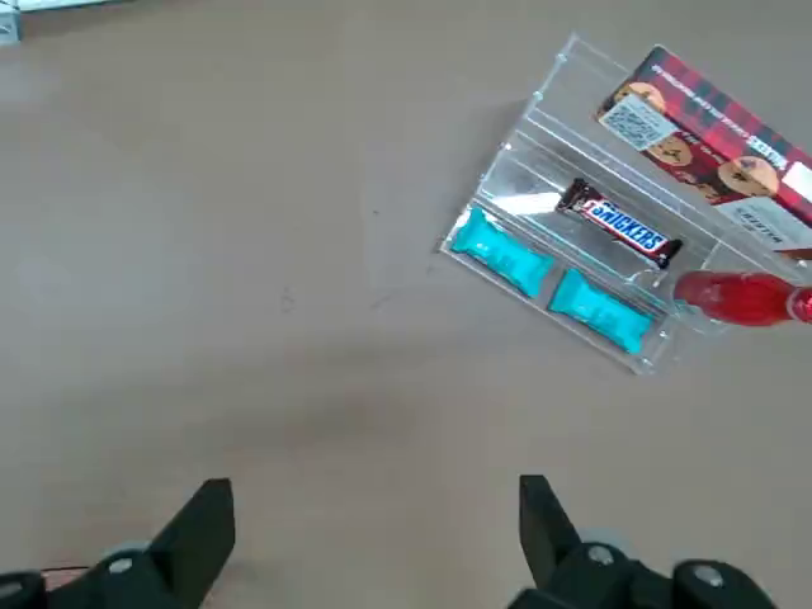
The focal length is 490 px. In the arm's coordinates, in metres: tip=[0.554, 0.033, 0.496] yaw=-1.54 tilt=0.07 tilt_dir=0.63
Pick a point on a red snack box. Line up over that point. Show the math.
Red snack box: pixel (666, 108)
Going straight down, the gripper lands at: (417, 326)
Error right in the picture ≈ 0.207 m
Error up in the picture ≈ 0.196 m
Picture right, in the arm's axes = (cos(yaw), sin(yaw)) = (cos(-1.54), sin(-1.54)) = (0.031, -1.000)
Picture up, in the arm's axes = (-sin(yaw), cos(yaw)) = (1.000, 0.031)
Move = error right × picture right + error up × picture up = 0.207 × (0.031, -1.000) + 0.196 × (1.000, 0.031) = (0.202, -0.201) m
Target = tip + move = (0.554, 0.033) + (0.202, -0.201) = (0.756, -0.168) m
Distance to move = √(0.202² + (-0.201)²) = 0.285 m
Lined up already (within 0.02 m)? 0.285 ≥ 0.02, so no
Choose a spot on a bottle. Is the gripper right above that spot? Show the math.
Bottle: pixel (745, 298)
Going straight down, the gripper lands at: (417, 326)
Error right in the picture ≈ 0.299 m
Error up in the picture ≈ 0.042 m
Picture right, in the arm's axes = (cos(yaw), sin(yaw)) = (cos(-1.54), sin(-1.54)) = (0.031, -1.000)
Picture up, in the arm's axes = (-sin(yaw), cos(yaw)) = (1.000, 0.031)
Move = error right × picture right + error up × picture up = 0.299 × (0.031, -1.000) + 0.042 × (1.000, 0.031) = (0.051, -0.298) m
Target = tip + move = (0.554, 0.033) + (0.051, -0.298) = (0.605, -0.265) m
Distance to move = √(0.051² + (-0.298)²) = 0.302 m
Lined up (within 0.02 m)? 0.302 ≥ 0.02, so no
